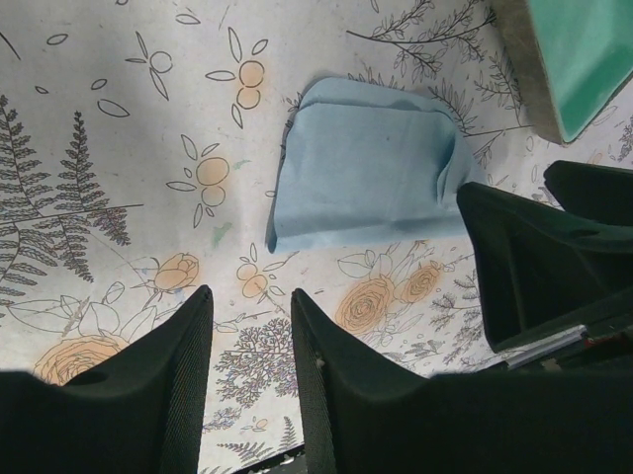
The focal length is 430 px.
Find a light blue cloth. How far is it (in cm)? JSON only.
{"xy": [378, 167], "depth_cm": 19.4}
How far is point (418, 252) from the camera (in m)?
0.238
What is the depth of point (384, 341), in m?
0.265
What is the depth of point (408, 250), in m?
0.232
